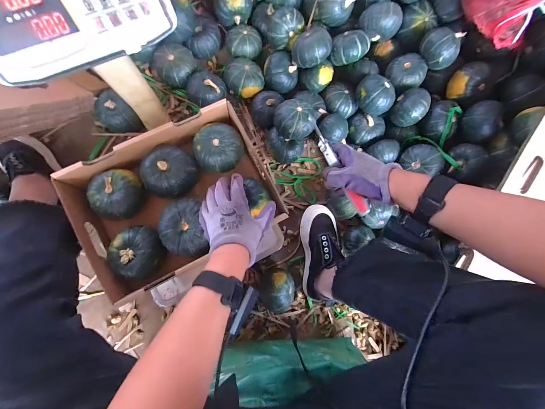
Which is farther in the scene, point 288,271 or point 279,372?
point 288,271

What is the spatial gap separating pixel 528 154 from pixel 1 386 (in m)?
0.83

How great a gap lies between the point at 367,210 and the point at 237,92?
1.391ft

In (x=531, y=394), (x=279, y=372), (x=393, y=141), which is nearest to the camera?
(x=531, y=394)

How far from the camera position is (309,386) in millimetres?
408

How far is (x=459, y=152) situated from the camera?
1.820ft

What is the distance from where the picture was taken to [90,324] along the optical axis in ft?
1.79

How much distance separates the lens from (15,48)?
29.5cm

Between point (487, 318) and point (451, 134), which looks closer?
point (487, 318)

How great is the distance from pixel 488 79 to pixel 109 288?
882 mm

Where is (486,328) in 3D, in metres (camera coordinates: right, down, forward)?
(0.238, 0.138, 0.269)

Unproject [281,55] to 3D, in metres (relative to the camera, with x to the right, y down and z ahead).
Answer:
(0.022, -0.356, 0.579)

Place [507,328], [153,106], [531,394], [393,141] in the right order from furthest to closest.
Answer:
[393,141] > [153,106] > [507,328] > [531,394]

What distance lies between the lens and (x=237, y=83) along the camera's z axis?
58.2cm

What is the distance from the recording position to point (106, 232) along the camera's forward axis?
1.570 feet

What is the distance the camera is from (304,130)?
53.9 cm

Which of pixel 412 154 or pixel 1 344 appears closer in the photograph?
pixel 1 344

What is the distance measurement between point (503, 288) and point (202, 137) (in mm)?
512

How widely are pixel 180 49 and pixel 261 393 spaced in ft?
2.40

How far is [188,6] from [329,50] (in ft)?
1.06

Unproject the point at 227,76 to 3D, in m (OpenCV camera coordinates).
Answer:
(-0.110, -0.313, 0.590)

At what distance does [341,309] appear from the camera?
0.61 meters

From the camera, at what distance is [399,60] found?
22.44 inches
